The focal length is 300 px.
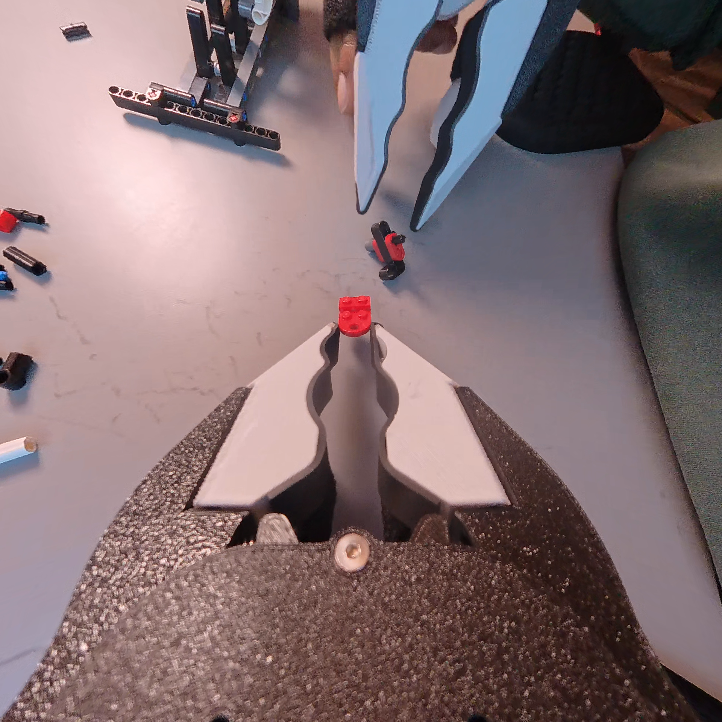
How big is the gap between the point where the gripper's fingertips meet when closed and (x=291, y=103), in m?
0.194

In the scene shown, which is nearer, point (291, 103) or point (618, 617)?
point (618, 617)

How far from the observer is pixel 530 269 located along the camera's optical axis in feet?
0.685

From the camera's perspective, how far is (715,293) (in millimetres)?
163

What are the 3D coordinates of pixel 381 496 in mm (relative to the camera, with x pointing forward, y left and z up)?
(82, -6, -37)

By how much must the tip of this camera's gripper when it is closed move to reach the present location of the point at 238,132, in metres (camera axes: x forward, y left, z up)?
(0.039, 0.077, 0.130)

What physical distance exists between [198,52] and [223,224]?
0.381 feet

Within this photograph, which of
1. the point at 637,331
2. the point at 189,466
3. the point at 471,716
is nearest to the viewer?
the point at 471,716

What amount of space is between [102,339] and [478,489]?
17.7 centimetres

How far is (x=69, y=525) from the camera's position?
12.3 centimetres

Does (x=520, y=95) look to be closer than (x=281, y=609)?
No

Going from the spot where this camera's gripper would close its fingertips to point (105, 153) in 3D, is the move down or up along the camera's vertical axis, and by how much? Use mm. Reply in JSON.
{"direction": "up", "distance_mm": 110}

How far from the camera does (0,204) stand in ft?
0.529

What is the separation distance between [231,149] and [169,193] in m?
0.052

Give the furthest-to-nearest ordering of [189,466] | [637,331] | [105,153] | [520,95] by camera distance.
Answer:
[637,331], [105,153], [520,95], [189,466]

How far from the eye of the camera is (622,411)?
0.184 metres

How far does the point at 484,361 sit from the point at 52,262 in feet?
0.785

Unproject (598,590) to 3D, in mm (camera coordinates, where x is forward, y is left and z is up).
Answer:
(51, -40, -39)

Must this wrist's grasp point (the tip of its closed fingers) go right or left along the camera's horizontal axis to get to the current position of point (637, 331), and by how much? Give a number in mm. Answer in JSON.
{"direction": "right", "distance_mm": 188}

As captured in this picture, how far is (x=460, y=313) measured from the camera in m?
0.188

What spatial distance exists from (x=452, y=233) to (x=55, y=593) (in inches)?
10.55

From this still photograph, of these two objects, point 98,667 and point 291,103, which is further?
point 291,103

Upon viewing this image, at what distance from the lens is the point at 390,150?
22.3 centimetres

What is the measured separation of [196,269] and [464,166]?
15.6cm

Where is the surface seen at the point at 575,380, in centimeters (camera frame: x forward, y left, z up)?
(18.5, -13.2, -1.2)

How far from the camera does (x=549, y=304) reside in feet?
0.662

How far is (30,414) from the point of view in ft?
0.437
